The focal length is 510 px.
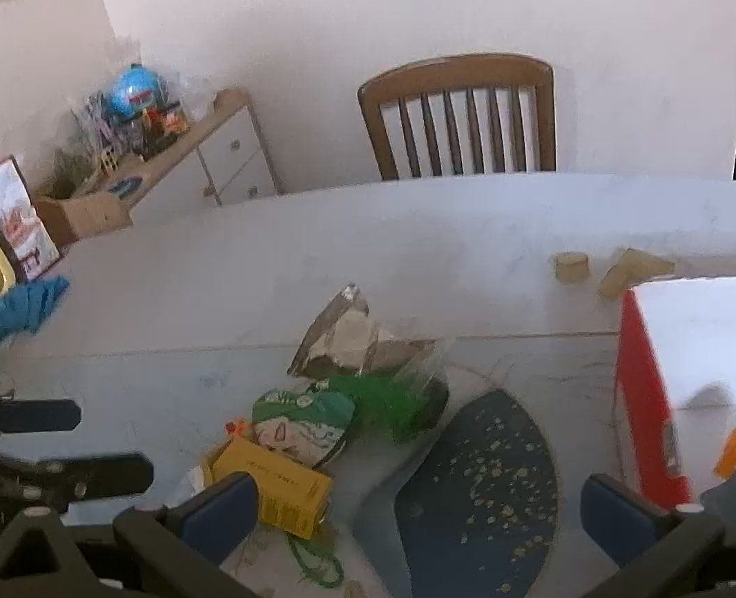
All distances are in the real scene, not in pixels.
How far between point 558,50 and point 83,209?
108.4 centimetres

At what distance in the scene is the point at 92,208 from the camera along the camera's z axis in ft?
2.789

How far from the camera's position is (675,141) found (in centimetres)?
113.0

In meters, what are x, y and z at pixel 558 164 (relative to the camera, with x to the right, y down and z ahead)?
(0.491, -0.365, 1.260)

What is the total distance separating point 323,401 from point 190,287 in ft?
1.093

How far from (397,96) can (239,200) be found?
1.514 feet

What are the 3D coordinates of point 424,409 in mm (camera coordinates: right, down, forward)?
(36, 69, 319)

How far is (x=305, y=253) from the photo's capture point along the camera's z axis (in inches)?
22.98

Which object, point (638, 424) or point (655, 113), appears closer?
point (638, 424)

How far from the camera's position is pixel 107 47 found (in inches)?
46.91

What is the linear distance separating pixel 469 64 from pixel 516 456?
101.1 centimetres

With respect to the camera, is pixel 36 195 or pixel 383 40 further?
pixel 383 40

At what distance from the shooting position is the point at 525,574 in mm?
247

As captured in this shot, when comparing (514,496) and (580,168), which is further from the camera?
(580,168)

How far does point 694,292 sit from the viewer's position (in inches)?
9.58

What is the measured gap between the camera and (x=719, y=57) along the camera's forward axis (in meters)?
0.953

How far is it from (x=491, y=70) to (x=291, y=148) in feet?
1.924

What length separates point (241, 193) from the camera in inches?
50.25

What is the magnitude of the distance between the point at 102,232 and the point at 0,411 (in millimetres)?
729

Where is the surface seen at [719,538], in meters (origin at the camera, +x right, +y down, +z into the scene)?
(0.060, 0.040, 0.066)

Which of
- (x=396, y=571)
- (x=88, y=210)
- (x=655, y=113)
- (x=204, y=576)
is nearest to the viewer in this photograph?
(x=204, y=576)

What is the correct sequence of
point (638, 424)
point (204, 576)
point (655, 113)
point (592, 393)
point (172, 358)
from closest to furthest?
point (204, 576) < point (638, 424) < point (592, 393) < point (172, 358) < point (655, 113)

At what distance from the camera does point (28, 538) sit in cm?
6.7
